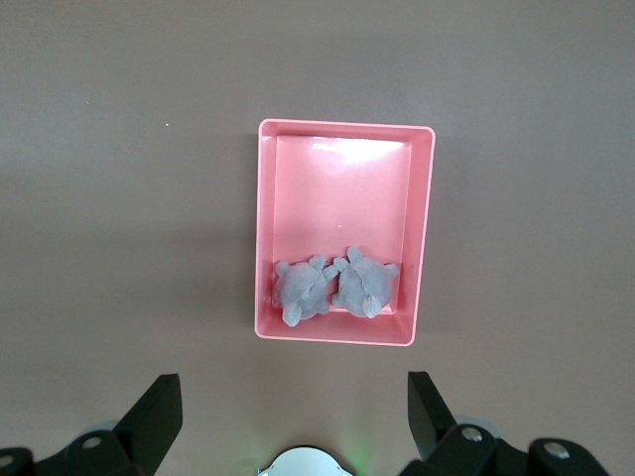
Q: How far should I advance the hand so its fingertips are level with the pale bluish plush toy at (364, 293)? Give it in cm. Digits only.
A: 42.2
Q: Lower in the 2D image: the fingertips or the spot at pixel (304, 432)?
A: the spot at pixel (304, 432)
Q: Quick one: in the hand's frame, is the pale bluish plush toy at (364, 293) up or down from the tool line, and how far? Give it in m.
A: 0.072 down
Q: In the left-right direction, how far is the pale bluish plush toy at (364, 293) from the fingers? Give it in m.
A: 0.084 right
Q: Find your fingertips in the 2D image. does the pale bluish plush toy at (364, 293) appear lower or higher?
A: higher
